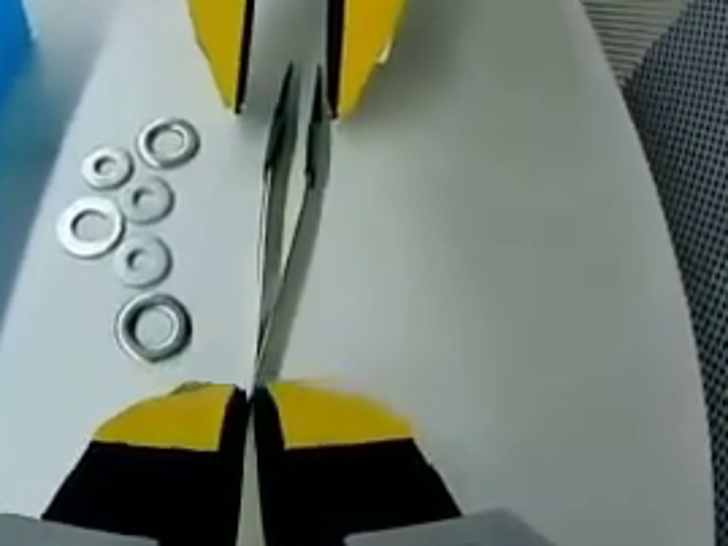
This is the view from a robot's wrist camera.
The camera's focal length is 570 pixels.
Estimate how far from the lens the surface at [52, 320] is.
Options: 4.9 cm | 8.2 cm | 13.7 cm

13.7 cm

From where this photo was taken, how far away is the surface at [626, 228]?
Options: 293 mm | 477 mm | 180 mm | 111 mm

180 mm

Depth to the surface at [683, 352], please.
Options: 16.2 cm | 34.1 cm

16.2 cm

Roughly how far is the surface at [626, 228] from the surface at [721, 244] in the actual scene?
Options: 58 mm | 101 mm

58 mm

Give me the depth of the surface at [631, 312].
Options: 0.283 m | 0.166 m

0.166 m

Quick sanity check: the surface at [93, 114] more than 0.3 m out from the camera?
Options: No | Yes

No

